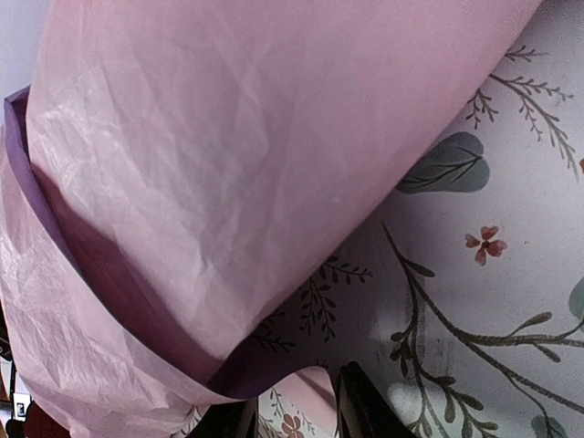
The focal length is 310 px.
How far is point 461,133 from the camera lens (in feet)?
0.271

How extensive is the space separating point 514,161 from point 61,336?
13.6cm

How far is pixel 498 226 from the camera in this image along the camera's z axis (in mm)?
70

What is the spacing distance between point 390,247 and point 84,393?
0.106 m

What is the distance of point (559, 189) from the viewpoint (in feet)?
0.191

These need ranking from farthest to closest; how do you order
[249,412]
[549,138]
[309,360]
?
[309,360] → [249,412] → [549,138]

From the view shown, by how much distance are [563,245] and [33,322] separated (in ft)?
0.481

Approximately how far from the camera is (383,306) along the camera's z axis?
0.303 ft

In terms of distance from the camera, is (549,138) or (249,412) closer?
(549,138)

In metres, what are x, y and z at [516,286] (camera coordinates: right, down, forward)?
(0.056, 0.017, 0.063)

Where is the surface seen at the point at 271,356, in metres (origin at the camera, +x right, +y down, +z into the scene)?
(-0.009, 0.059, 0.122)

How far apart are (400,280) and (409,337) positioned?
18 mm

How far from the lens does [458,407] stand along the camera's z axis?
2.59 inches

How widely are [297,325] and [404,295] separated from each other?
0.161ft

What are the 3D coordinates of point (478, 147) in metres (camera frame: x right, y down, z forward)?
(0.054, -0.020, 0.078)

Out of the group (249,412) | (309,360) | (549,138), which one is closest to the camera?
(549,138)

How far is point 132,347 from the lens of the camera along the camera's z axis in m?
0.050

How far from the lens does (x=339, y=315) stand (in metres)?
0.104

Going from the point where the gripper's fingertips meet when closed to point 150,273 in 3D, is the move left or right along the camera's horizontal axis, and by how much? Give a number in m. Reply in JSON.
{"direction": "left", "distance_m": 0.026}

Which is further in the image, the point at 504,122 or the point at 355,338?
the point at 355,338

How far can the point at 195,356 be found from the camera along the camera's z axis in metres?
0.052

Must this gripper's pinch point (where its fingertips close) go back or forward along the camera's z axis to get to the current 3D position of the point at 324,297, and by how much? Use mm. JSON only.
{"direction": "forward", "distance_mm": 18}

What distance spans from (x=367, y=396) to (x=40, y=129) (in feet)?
0.321

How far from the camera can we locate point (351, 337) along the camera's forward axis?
0.099 m

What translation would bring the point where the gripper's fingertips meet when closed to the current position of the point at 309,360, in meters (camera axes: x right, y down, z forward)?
(0.005, 0.002, 0.017)

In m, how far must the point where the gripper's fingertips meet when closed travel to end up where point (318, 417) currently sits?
0.025

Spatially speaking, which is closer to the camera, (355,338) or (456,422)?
(456,422)
